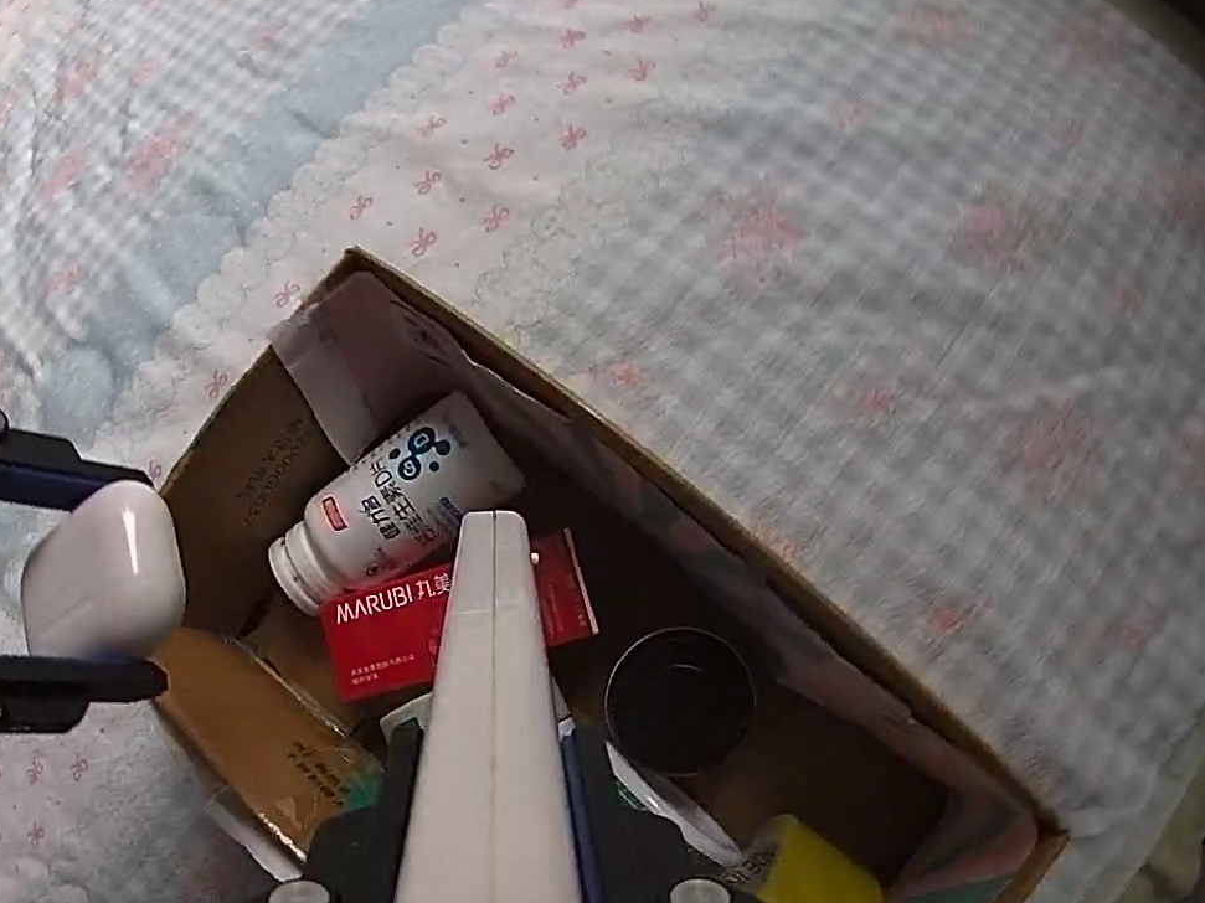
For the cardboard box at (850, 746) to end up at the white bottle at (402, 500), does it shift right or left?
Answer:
Left.
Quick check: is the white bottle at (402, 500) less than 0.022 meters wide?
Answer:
No.
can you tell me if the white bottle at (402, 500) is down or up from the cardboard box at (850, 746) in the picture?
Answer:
Up.
